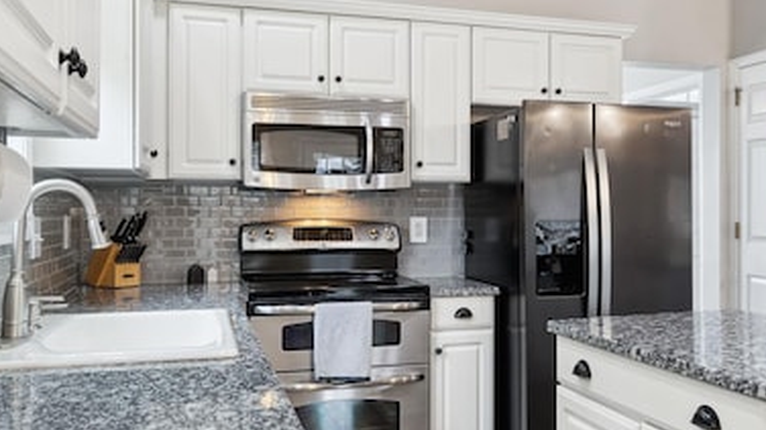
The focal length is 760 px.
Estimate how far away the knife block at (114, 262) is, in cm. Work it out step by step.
Endpoints: (86, 266), (141, 266)
Physical span ~ 22.8 cm
Span in pixels = 141 - 86 = 55 px
Distance from the camera = focal length * physical span / span in pixels = 760 * 22.8 / 55 = 315.1 cm
